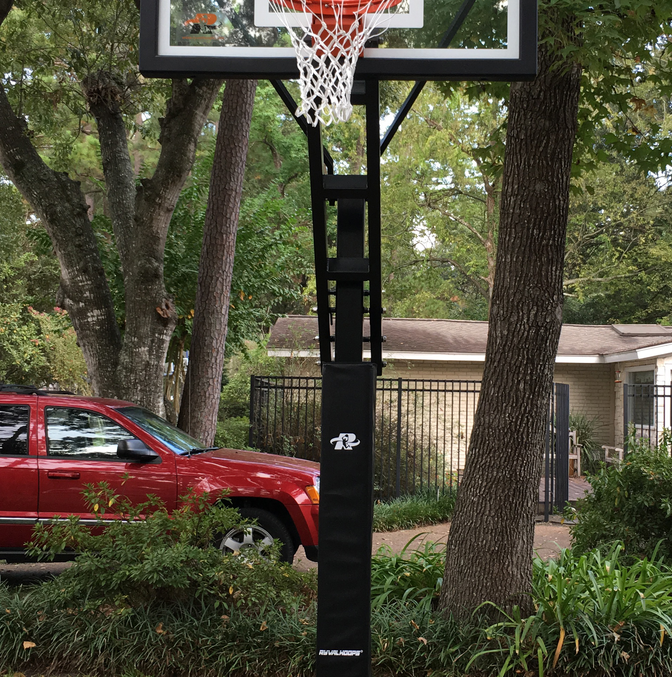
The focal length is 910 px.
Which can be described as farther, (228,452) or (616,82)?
(228,452)

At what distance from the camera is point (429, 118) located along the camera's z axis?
26557mm

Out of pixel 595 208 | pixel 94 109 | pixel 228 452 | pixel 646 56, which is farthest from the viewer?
pixel 595 208

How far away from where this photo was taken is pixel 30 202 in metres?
10.8

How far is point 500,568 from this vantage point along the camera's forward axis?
6.34m

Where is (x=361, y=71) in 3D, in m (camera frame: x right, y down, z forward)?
(0.13, -1.32, 4.47)

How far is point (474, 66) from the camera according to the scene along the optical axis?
4432mm

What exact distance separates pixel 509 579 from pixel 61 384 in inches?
654

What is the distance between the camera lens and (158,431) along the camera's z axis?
8.85m

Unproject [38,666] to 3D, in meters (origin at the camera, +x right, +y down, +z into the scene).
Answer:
(-2.05, 2.27, 6.48)

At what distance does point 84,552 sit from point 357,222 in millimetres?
3570

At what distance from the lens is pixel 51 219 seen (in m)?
10.4

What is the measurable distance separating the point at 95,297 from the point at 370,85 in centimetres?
666

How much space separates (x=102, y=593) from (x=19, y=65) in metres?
10.8

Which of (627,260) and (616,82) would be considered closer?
(616,82)

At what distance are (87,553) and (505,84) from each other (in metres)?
4.69

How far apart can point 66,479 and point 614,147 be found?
5631 millimetres

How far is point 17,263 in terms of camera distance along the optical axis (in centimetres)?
2203

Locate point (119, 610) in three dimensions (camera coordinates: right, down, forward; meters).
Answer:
(-1.50, 1.89, 6.47)

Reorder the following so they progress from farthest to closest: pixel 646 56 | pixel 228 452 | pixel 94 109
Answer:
pixel 94 109
pixel 228 452
pixel 646 56

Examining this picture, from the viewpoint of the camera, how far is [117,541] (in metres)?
6.70

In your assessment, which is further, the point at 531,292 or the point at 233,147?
the point at 233,147

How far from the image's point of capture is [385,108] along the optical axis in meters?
15.6
